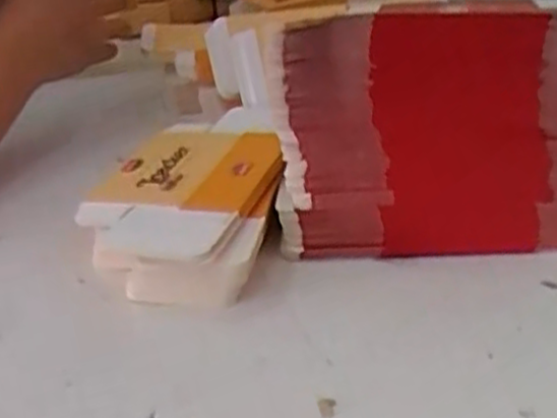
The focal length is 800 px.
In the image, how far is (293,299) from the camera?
0.491 meters

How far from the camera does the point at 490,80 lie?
1.543 ft

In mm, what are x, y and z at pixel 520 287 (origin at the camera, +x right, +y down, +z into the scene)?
(144, 47, 473)

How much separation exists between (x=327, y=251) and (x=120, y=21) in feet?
1.223

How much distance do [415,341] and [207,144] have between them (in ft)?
0.797

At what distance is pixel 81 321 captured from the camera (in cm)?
48.3

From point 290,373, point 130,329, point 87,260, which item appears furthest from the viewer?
point 87,260

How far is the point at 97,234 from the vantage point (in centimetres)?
50.9

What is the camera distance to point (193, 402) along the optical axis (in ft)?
1.336

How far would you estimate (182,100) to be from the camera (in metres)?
0.824

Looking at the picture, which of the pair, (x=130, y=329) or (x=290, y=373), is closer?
(x=290, y=373)

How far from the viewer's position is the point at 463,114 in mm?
485

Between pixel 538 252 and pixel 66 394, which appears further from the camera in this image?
pixel 538 252

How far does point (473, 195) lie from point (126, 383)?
23.9 cm

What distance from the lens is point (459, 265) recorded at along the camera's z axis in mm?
500

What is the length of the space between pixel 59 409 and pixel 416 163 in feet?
0.830

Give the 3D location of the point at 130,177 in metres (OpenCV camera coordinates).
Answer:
(-0.101, -0.022, 0.554)

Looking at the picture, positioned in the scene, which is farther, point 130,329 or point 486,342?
point 130,329

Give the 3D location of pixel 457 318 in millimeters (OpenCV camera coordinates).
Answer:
(100, 61, 444)

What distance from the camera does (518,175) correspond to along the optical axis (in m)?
0.493

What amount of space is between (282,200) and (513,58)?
0.561 feet

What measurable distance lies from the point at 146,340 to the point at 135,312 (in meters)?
0.031

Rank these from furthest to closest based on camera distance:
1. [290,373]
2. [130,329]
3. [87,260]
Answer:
1. [87,260]
2. [130,329]
3. [290,373]
